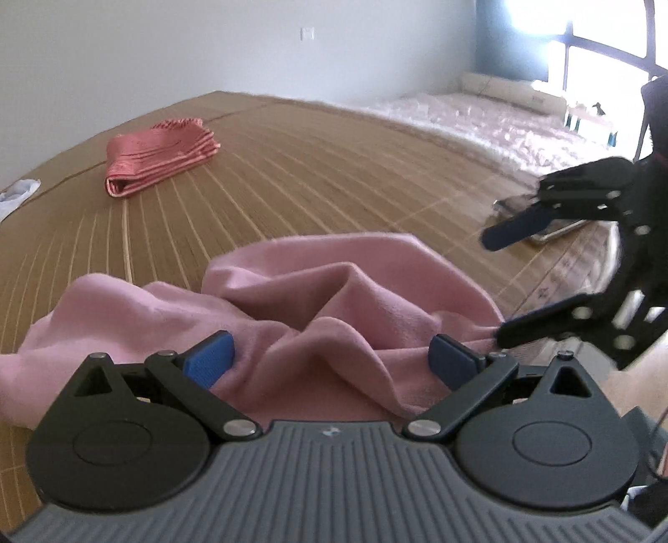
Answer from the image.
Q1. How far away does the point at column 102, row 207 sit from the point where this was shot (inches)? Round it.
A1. 16

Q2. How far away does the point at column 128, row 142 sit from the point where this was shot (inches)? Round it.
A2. 19

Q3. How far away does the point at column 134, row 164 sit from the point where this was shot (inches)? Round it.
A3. 17

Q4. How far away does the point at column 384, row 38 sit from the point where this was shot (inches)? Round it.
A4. 74

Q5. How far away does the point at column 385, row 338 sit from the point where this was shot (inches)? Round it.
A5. 6

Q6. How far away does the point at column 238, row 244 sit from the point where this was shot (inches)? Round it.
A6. 12

